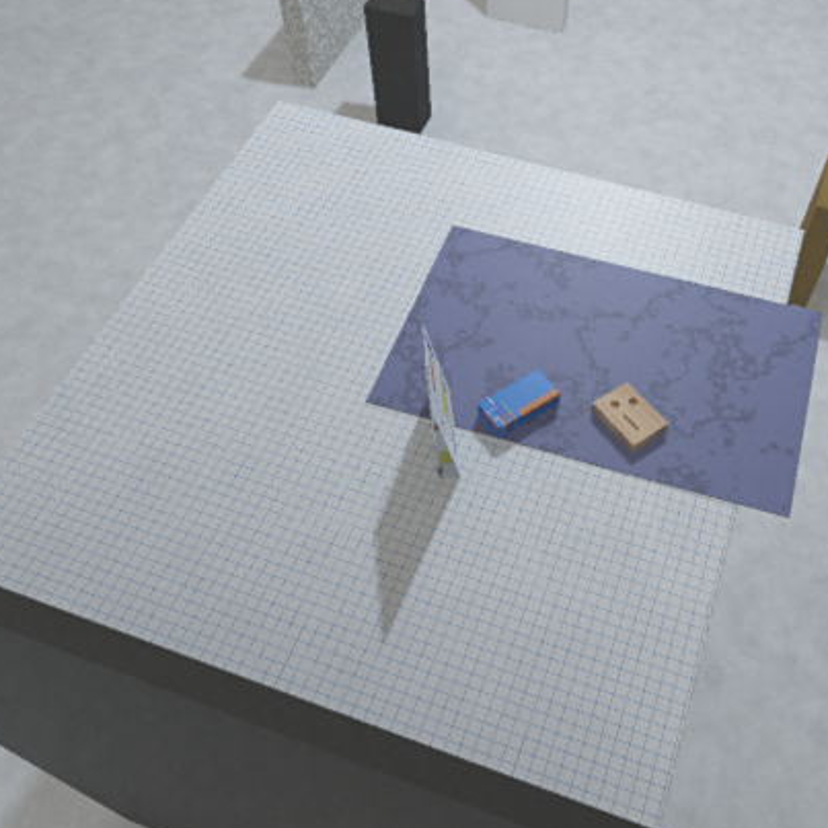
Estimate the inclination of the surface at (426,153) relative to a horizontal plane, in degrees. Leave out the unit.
0
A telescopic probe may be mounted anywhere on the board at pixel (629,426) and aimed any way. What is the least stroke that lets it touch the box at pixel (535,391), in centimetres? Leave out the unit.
4.0
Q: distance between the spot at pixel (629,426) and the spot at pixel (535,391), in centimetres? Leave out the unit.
12.1
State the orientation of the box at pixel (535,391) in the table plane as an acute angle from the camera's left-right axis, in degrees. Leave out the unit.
32
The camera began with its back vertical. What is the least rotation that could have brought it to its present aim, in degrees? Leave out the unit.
55
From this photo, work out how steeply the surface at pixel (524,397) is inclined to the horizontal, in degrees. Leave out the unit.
1
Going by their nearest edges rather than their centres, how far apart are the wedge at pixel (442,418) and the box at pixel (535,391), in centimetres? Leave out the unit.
3.0
